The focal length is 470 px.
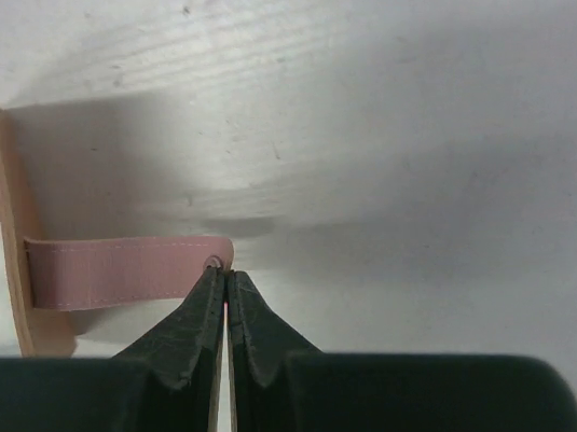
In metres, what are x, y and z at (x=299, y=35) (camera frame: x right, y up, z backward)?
(0.003, 0.061, -0.159)

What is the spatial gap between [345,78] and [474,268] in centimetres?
8.3

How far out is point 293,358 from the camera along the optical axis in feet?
0.111

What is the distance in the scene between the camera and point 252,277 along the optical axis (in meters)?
0.186

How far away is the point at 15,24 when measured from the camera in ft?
0.541

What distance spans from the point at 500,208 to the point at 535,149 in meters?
0.022

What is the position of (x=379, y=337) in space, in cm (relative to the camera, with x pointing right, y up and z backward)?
(3.5, -4.8, -18.9)

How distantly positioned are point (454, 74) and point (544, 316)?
9.4 centimetres

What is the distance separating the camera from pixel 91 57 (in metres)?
0.166

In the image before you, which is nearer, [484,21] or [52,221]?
[484,21]

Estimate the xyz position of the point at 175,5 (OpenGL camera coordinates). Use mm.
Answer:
(-39, 73, -159)

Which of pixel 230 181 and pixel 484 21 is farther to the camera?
pixel 230 181

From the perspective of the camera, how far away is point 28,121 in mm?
175

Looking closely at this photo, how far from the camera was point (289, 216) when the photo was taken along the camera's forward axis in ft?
0.583

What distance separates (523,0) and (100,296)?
6.71 inches

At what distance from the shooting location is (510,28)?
0.154m

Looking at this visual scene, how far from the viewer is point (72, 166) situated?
179 millimetres

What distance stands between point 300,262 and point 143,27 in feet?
0.341

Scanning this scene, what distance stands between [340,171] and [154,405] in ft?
0.458

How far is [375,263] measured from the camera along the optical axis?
0.180 m

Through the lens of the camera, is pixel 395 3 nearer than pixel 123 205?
Yes
